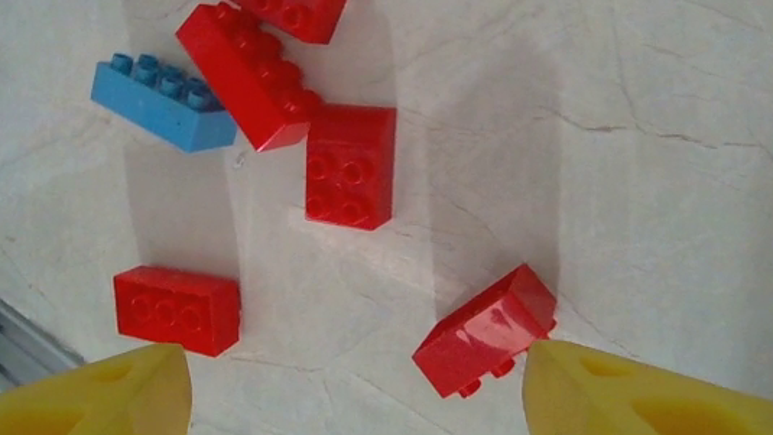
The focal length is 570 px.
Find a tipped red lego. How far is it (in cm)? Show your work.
Pixel: (486, 330)
Edges: (427, 378), (551, 293)
Size in pixels = sqrt((551 - 427)^2 + (378 - 293)^2) = 150 px
Real size: about 5.6 cm
Depth = focal length * real size / size in pixels = 570 * 5.6 / 150 = 21.3 cm
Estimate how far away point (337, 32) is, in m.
0.239
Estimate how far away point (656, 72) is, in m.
0.190
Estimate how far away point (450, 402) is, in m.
0.240
